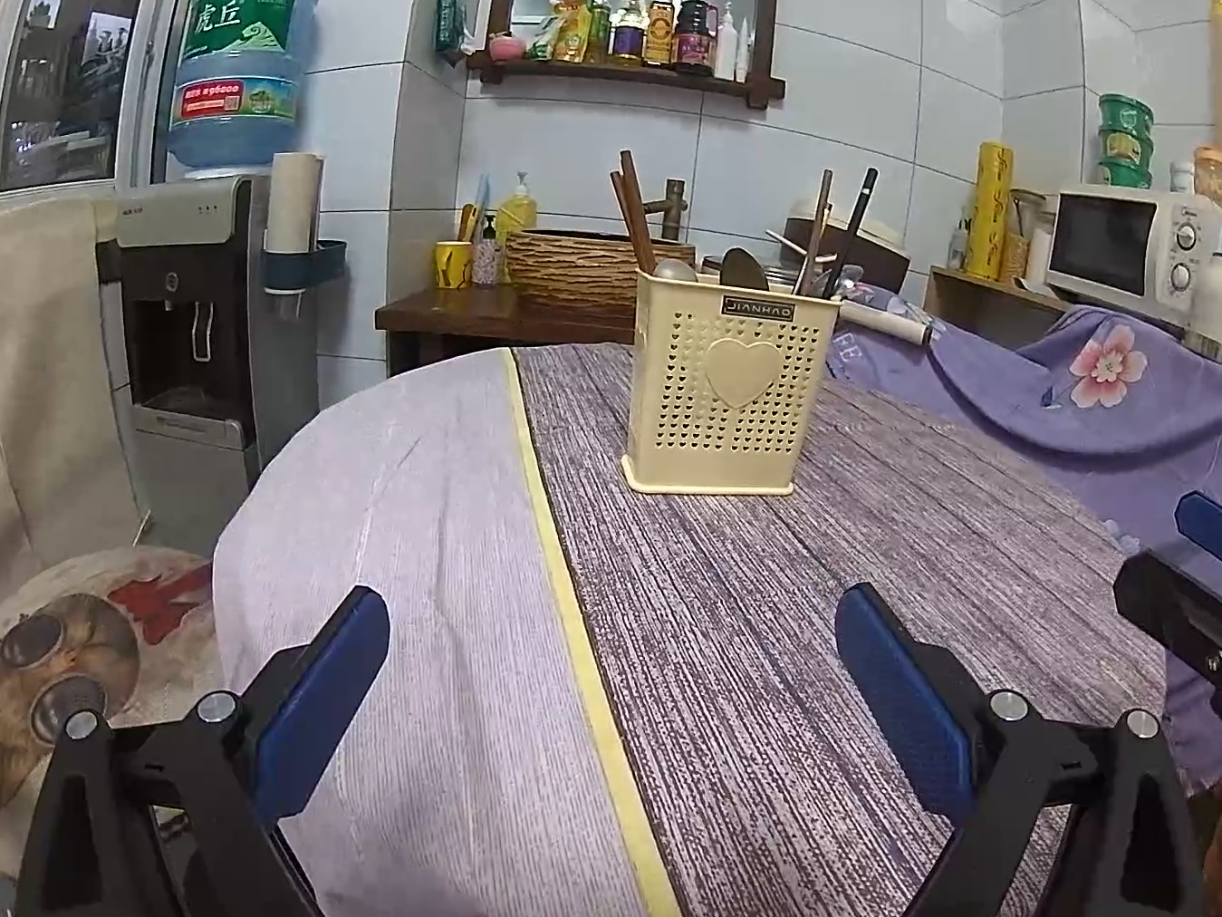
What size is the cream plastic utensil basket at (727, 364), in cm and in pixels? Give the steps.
Physical size ≈ 13.6 cm
Edge pixels: (632, 380), (815, 396)
Size in the image = √((815 - 632)² + (396 - 380)²) = 184 px
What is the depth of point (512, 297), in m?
1.13
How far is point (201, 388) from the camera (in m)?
0.80
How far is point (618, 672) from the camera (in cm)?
24.0
